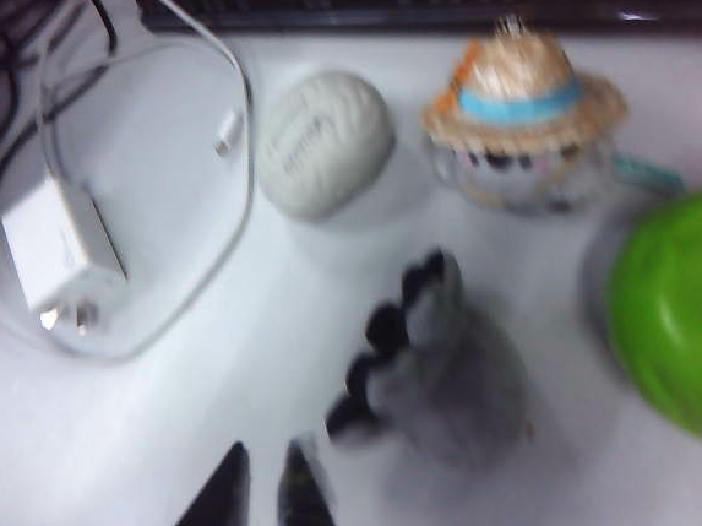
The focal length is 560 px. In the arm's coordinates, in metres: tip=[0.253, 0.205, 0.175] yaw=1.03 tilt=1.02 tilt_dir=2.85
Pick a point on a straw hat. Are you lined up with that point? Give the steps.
Straw hat: pixel (515, 99)
Going straight down, the gripper lands at: (438, 471)
Error right in the picture ≈ 0.049 m
Error up in the picture ≈ 0.119 m
Picture right, in the arm's axes = (cos(yaw), sin(yaw)) = (cos(1.03), sin(1.03)) = (0.515, 0.857)
Picture up, in the arm's axes = (-sin(yaw), cos(yaw)) = (-0.857, 0.515)
Move = error right × picture right + error up × picture up = 0.049 × (0.515, 0.857) + 0.119 × (-0.857, 0.515) = (-0.077, 0.103) m
New position = tip + move = (0.253, 0.205) + (-0.077, 0.103) = (0.176, 0.308) m
Length of the move = √((-0.077)² + 0.103²) = 0.129 m
Lined up (within 0.02 m)? 0.129 ≥ 0.02, so no
